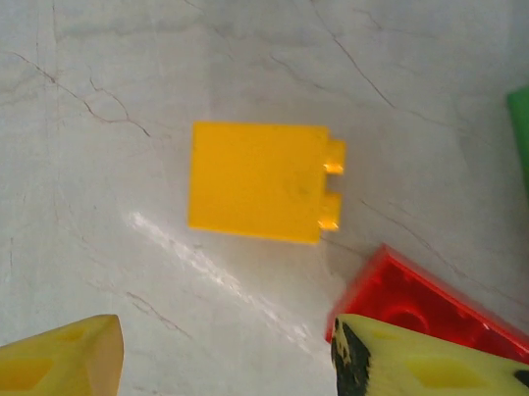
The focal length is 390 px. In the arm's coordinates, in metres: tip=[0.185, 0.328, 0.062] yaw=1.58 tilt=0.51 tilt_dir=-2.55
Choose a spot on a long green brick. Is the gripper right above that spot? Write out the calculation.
Long green brick: at (522, 100)
Spot straight below the gripper: (266, 280)
Gap right in the image: about 0.074 m
Gap up in the image: about 0.058 m
Image right, in the arm's axes = (cos(yaw), sin(yaw)) = (cos(1.58), sin(1.58)) = (-0.009, 1.000)
Image up, in the arm's axes = (-sin(yaw), cos(yaw)) = (-1.000, -0.009)
Move = gap right * image right + gap up * image up = 0.074 * (-0.009, 1.000) + 0.058 * (-1.000, -0.009) = (-0.059, 0.073) m
New position = tip + move = (0.185, 0.328) + (-0.059, 0.073) = (0.126, 0.401) m
Distance to move = sqrt((-0.059)^2 + 0.073^2) = 0.094 m
Lined up (within 0.02 m)? 0.094 >= 0.02, so no
